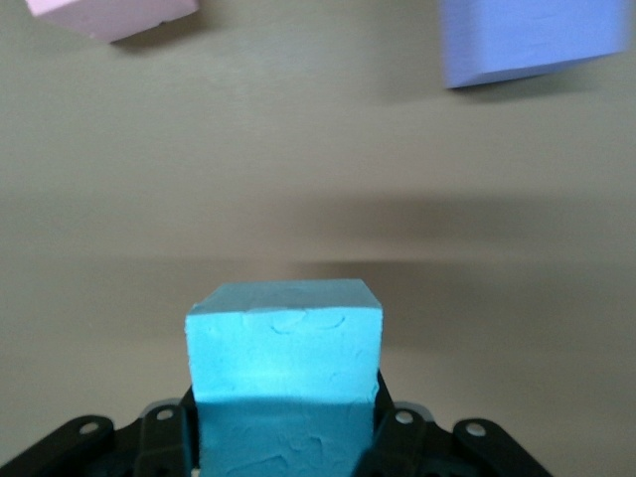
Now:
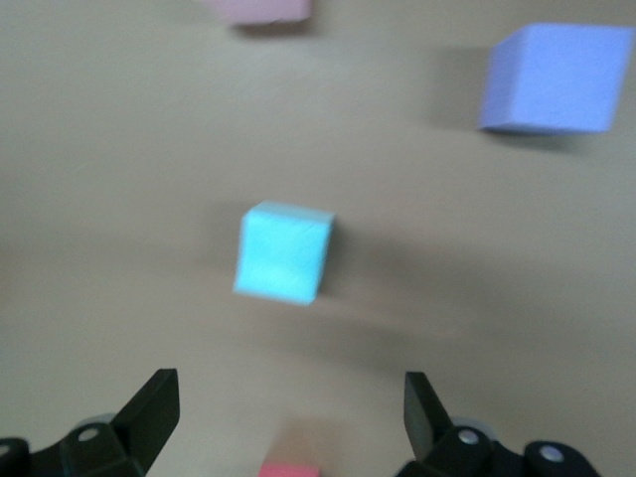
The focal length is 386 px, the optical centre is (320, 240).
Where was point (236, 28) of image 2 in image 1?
[116, 45]
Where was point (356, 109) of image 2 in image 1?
[288, 107]
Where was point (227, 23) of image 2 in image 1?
[102, 43]
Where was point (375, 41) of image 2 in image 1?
[288, 14]
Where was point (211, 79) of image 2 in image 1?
[107, 116]
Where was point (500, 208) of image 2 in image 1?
[501, 183]
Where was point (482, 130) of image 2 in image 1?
[453, 90]
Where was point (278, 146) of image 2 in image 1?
[209, 176]
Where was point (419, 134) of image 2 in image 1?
[375, 117]
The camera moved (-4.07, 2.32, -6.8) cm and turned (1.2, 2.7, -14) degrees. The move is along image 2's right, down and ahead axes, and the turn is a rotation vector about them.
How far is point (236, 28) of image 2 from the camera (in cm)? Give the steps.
In image 1: (116, 45)
Lens distortion: small
Without the rotation = (116, 45) rotated by (-1.2, -2.7, 14) degrees = (148, 5)
Disparity in x = 148 − 236 = -88 px
Pixels from centre = 148 − 320 = -172 px
Depth = (focal length × move right − pixels from centre × move ahead) ÷ disparity = (386 × (-4.07) − (-172) × (-6.8)) ÷ (-88) = (-1571.02 − 1169.6) ÷ (-88) = -2740.62 ÷ (-88) = 31.1 cm
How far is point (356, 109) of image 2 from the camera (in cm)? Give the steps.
In image 1: (288, 107)
Lens distortion: small
Without the rotation = (288, 107) rotated by (-1.2, -2.7, 14) degrees = (302, 110)
Disparity in x = 302 − 356 = -54 px
Pixels from centre = 302 − 320 = -18 px
Depth = (focal length × move right − pixels from centre × move ahead) ÷ disparity = (386 × (-4.07) − (-18) × (-6.8)) ÷ (-54) = (-1571.02 − 122.4) ÷ (-54) = -1693.42 ÷ (-54) = 31.4 cm
